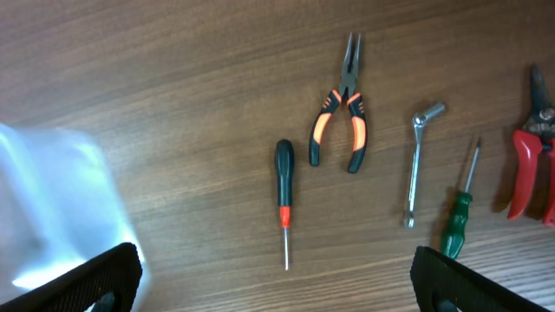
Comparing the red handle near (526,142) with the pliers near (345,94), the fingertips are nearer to the pliers.
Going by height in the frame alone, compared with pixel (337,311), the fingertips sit higher.
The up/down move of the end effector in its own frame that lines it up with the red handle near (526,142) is 0.038 m down.
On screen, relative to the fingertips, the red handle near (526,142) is higher.
